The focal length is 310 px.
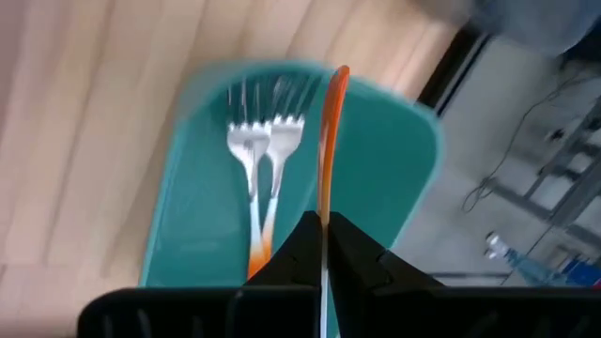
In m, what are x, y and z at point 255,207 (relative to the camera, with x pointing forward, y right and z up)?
(0.220, -0.031, -0.027)

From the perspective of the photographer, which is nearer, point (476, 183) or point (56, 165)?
point (56, 165)

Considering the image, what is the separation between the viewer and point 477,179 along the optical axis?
2.220 m

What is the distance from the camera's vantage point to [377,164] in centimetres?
20.7

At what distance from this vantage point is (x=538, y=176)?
2381 mm

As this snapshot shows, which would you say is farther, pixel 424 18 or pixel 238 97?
pixel 424 18

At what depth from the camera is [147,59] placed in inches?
5.99

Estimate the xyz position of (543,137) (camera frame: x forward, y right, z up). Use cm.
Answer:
(236.2, 190.6, 25.9)

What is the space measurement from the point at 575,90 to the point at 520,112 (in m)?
0.384

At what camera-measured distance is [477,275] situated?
3200mm

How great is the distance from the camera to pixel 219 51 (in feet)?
0.546

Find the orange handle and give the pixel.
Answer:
[327, 203]

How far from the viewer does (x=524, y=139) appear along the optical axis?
2.247 metres

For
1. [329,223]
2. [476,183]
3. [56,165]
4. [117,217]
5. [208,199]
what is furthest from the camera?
[476,183]

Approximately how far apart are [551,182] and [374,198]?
2798 mm

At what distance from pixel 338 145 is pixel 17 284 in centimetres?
21.8

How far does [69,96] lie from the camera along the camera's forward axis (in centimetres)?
14.4

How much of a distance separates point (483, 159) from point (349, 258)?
7.888ft

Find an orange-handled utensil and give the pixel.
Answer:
[331,141]

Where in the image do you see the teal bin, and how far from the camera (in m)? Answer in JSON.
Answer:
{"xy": [196, 216], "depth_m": 0.210}
